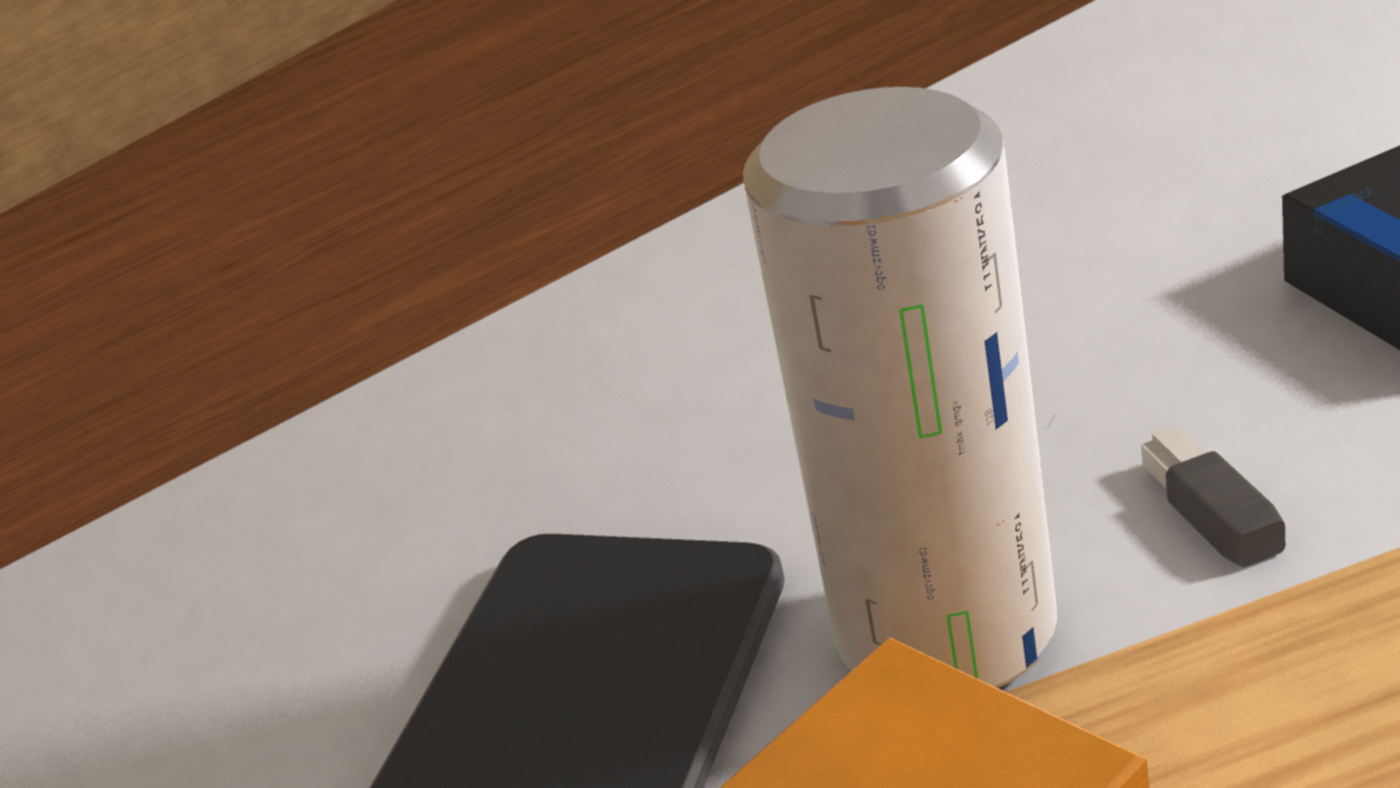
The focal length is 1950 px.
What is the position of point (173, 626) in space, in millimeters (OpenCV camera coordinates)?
(-143, 63, 531)

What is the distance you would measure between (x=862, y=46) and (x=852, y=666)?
2.344 metres

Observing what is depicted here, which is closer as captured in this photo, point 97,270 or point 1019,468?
point 1019,468

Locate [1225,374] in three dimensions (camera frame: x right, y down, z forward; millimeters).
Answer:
(144, -5, 536)

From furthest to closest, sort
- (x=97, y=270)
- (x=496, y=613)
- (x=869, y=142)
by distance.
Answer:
(x=97, y=270), (x=496, y=613), (x=869, y=142)

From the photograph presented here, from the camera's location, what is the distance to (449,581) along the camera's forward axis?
0.525 meters

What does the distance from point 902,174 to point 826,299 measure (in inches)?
1.16

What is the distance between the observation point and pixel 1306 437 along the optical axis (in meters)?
0.507

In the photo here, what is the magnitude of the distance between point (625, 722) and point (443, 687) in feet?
0.166

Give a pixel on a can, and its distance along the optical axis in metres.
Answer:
(908, 375), 0.394 metres

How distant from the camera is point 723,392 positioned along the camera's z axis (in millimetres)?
576

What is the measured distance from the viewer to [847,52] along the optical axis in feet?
8.917

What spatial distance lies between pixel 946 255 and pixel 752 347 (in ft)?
0.702

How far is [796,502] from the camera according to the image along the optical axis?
1.721 feet

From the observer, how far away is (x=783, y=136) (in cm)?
40.2

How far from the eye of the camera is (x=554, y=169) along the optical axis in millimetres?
2586

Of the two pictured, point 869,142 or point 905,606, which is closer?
point 869,142

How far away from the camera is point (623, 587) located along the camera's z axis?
19.39 inches
